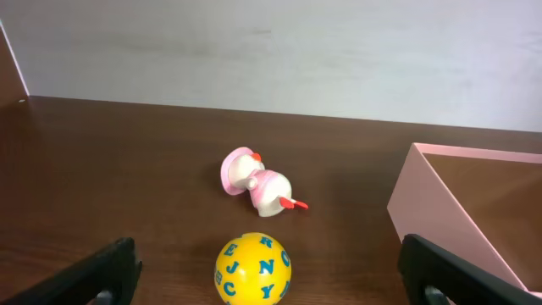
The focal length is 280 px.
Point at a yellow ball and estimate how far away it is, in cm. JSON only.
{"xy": [252, 268], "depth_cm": 22.2}
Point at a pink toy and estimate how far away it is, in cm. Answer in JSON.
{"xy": [246, 174], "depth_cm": 35.0}
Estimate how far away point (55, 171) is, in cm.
38.9
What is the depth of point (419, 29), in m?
0.533
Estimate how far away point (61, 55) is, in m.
0.563
